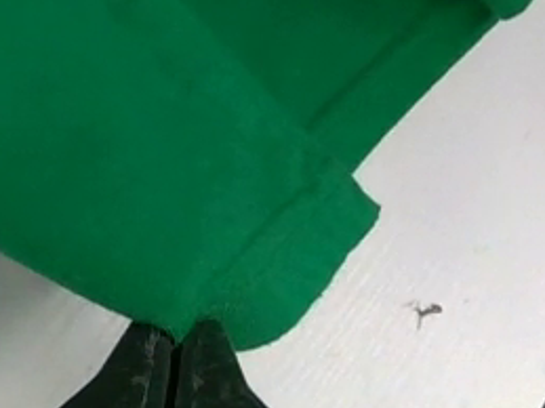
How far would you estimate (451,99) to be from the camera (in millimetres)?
319

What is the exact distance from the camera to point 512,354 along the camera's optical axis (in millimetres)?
328

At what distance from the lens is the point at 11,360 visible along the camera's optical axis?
225mm

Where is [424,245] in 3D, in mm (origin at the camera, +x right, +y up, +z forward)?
(55, -15, 308)

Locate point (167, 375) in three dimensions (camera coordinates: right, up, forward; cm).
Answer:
(-1.4, -2.3, 11.0)

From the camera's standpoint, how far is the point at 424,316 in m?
0.31

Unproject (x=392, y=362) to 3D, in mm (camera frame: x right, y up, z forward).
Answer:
(43, -57, 297)

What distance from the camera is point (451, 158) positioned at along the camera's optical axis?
31.7 centimetres

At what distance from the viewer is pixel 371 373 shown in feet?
0.96

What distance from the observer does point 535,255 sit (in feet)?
1.11

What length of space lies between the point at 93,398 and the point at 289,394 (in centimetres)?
18.1

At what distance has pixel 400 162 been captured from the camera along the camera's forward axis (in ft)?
1.00

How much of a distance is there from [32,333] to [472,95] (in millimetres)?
190

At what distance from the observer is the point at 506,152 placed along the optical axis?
1.089 ft
